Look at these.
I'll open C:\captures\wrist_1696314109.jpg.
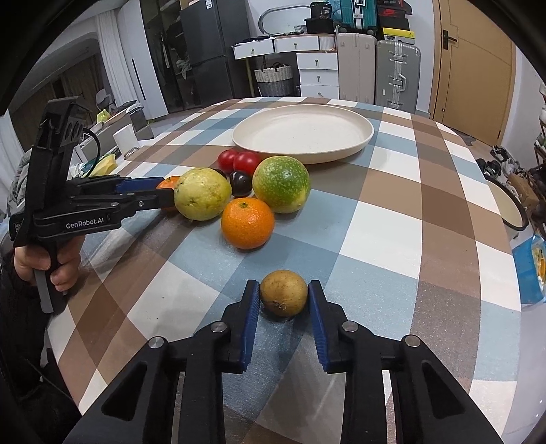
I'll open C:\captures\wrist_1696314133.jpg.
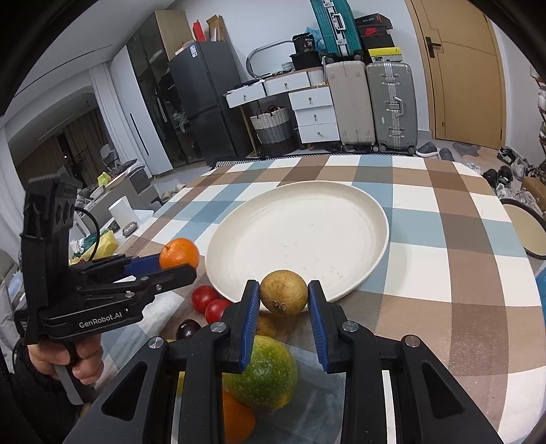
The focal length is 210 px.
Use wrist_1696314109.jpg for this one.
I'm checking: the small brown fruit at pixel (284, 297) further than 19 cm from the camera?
no
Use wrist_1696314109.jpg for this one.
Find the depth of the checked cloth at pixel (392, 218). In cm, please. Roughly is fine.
around 17 cm
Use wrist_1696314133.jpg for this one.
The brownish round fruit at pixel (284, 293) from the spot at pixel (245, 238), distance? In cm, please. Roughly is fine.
around 17 cm
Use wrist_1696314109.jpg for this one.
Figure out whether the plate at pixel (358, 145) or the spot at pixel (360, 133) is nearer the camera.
the plate at pixel (358, 145)
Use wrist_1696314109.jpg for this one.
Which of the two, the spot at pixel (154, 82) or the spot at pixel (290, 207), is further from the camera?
the spot at pixel (154, 82)
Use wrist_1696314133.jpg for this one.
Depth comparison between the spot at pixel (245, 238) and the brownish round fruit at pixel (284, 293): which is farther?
the spot at pixel (245, 238)
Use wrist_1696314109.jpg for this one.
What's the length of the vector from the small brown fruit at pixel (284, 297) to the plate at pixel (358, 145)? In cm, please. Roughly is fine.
around 18 cm
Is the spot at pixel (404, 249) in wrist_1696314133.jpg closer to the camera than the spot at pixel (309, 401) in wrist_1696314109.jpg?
no
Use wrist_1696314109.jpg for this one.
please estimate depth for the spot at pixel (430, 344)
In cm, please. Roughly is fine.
around 10 cm
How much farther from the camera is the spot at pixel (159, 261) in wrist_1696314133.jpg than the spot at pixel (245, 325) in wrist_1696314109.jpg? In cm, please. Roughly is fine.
9 cm
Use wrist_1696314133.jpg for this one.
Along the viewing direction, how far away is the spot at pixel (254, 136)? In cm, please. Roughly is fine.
around 202 cm
